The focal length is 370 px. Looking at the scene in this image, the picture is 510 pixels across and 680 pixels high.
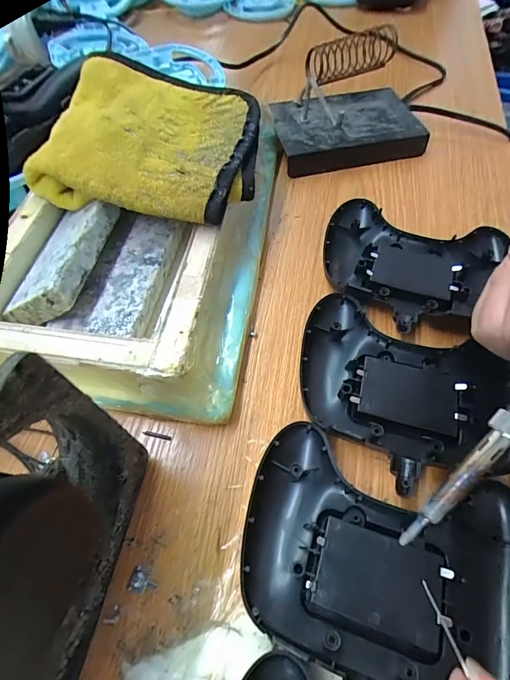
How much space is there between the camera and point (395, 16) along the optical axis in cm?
51.4

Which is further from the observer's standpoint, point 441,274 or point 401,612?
point 441,274

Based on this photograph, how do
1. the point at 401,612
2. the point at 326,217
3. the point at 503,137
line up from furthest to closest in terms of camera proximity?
the point at 503,137 > the point at 326,217 > the point at 401,612

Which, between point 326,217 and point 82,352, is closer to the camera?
point 82,352

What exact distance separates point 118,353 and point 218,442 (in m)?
0.072

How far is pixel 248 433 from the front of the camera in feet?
0.675

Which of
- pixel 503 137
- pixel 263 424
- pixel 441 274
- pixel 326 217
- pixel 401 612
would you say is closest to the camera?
pixel 401 612

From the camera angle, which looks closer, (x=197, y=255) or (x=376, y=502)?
(x=376, y=502)

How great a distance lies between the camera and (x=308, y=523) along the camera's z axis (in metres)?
0.175

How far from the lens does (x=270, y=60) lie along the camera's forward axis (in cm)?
41.9

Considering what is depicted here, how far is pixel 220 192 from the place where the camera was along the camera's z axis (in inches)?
8.79

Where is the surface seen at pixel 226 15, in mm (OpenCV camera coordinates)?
(-38, -433, 492)

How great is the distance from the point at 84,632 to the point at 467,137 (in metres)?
0.462

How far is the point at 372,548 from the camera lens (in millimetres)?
164

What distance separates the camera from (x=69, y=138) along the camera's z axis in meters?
0.229

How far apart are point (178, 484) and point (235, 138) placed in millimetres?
220

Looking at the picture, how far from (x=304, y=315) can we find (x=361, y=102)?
248 millimetres

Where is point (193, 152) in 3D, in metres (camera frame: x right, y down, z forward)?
(-0.042, -0.126, 0.249)

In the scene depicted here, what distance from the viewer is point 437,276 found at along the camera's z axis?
246mm

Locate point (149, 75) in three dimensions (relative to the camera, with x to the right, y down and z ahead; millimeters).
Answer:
(-82, -206, 287)

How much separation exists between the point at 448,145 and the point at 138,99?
279mm

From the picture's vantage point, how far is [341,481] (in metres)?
0.176

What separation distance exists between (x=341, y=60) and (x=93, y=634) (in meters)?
0.448
